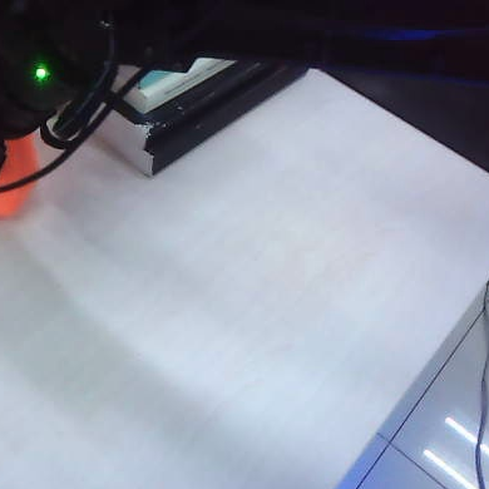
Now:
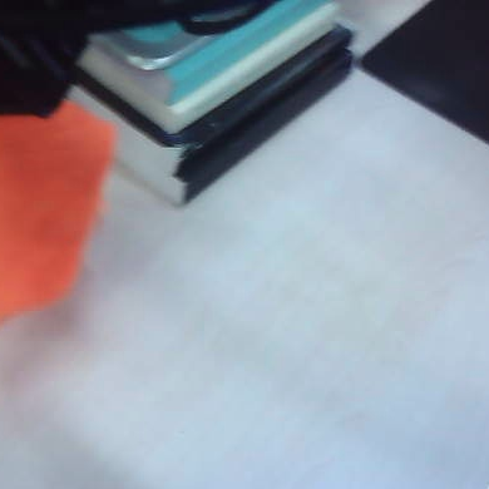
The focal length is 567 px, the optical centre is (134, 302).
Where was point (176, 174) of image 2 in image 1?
[145, 148]
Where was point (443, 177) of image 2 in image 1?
[378, 161]
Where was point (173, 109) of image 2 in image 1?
[144, 92]
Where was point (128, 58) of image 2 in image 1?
hidden
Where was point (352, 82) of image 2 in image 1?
[306, 78]
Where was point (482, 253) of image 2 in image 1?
[405, 224]
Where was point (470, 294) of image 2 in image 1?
[391, 255]
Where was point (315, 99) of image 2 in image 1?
[272, 92]
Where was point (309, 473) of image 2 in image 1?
[242, 386]
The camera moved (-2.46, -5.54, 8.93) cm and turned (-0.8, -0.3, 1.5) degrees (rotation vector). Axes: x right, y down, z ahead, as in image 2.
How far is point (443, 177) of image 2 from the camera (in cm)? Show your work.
In image 1: (378, 161)
Lens distortion: small
Without the rotation = (378, 161) rotated by (0.8, 0.3, -1.5) degrees = (379, 146)
Parallax in x = 379 - 443 = -64 px
Pixels from centre = 379 - 134 = 245 px
Depth = (focal length × move right - pixels from centre × move ahead) / parallax = (567 × (-2.46) - 245 × 8.93) / (-64) = (-1394.82 - 2187.85) / (-64) = -3582.67 / (-64) = 56.0 cm
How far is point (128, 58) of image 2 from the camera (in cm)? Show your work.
In image 1: hidden, so can't triangulate
Depth by eye ≈ 46.1 cm
